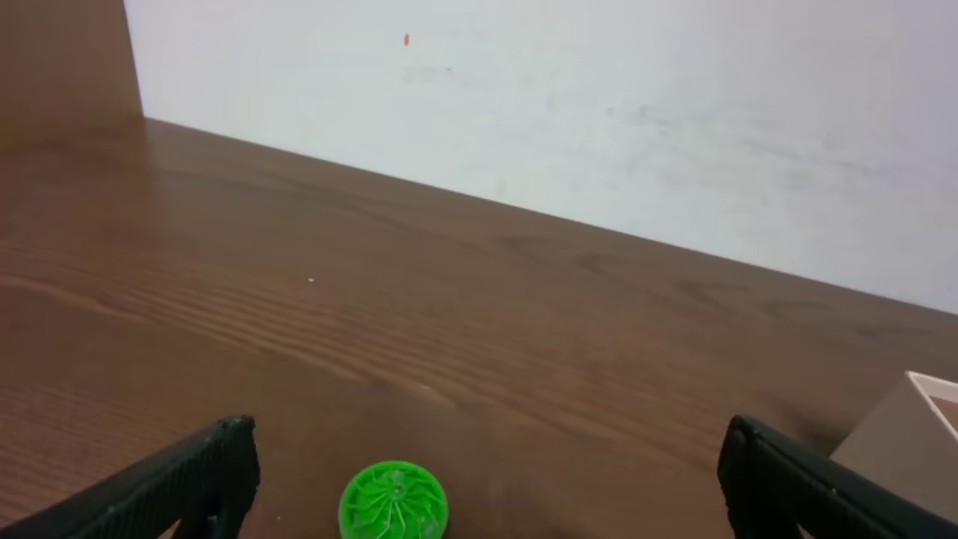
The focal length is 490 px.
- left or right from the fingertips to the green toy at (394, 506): left
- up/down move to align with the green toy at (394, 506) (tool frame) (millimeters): down by 127
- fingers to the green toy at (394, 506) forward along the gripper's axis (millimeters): 84
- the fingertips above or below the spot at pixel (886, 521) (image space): above
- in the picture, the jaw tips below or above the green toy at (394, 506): above
